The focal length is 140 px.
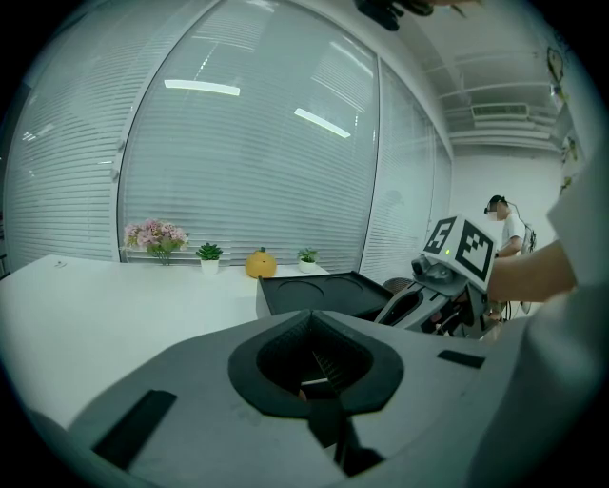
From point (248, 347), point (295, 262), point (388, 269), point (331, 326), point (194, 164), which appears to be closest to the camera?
point (248, 347)

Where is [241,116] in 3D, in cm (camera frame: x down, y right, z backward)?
(-43.3, -22.4, -37.1)

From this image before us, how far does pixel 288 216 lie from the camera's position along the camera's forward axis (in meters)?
0.54

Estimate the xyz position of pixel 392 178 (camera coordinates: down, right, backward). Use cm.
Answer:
(-41.4, 54.9, -79.8)

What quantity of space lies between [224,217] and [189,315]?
1.040 feet

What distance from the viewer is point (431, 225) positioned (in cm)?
130.8

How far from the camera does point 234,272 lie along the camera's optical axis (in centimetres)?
41.8

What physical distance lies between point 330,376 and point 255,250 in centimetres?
47.8

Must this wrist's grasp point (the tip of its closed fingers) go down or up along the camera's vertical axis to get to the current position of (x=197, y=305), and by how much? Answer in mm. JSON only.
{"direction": "down", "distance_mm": 76}

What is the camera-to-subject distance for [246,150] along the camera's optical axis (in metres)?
0.41

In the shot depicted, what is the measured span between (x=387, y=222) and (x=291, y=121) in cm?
77.4

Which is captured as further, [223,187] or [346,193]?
[346,193]

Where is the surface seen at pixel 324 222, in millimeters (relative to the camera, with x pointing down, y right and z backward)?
(-90, 75, -619)

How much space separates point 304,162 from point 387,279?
998 millimetres

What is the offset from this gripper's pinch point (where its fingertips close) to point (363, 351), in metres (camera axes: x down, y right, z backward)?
(-0.003, 0.019, 0.054)

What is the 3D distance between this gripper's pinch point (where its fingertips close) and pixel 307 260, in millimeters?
406

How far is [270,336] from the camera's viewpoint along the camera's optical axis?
0.217 feet

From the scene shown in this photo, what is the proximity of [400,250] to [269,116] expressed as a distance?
3.827 feet

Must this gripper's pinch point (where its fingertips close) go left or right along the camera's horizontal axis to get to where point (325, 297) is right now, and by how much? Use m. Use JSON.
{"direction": "right", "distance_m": 0.026}

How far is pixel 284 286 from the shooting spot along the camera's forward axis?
0.26 meters

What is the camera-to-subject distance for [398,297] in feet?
0.61

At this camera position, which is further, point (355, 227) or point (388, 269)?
point (388, 269)

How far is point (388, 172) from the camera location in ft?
2.52

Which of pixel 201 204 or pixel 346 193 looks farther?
pixel 346 193

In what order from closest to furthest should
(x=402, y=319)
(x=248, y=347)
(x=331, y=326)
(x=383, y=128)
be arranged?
(x=248, y=347) < (x=331, y=326) < (x=402, y=319) < (x=383, y=128)

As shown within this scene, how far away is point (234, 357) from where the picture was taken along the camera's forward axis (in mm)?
47

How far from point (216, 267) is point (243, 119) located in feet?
1.63
